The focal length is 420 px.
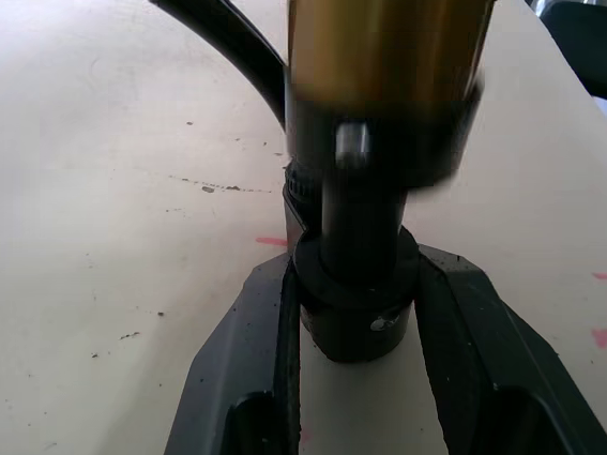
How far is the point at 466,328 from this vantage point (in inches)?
2.61

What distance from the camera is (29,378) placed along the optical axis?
96mm

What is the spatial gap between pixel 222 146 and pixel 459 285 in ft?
0.34

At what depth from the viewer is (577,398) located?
5.9cm

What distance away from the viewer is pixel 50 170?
0.14m

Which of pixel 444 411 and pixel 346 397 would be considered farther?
pixel 346 397

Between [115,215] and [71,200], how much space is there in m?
0.02

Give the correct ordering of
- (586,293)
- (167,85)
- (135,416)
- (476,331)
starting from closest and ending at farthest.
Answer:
(476,331) → (135,416) → (586,293) → (167,85)

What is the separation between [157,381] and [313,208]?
52 mm

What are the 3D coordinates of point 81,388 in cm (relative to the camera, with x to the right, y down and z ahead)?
(-5.0, 3.6, 9.5)

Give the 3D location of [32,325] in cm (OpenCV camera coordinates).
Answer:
(-6.7, 2.4, 10.4)

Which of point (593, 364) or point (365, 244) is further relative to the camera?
point (593, 364)

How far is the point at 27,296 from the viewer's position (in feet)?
0.36

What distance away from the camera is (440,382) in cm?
7.4

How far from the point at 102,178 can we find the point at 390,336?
10.5 centimetres

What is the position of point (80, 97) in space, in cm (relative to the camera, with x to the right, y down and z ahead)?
(-8.9, -5.2, 16.6)

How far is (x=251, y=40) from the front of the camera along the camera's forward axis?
0.07 meters

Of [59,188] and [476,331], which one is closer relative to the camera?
[476,331]

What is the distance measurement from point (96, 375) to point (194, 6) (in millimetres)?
81

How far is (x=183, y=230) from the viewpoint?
124 mm

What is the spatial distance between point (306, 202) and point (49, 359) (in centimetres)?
7.1

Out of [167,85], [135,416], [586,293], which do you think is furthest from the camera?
[167,85]

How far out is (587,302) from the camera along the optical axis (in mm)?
117
